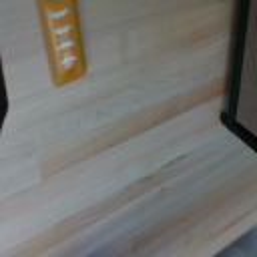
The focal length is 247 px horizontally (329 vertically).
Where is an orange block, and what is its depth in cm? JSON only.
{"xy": [63, 41], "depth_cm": 34.6}
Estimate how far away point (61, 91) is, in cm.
38.5
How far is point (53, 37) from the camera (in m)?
0.340
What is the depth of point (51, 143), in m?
0.404
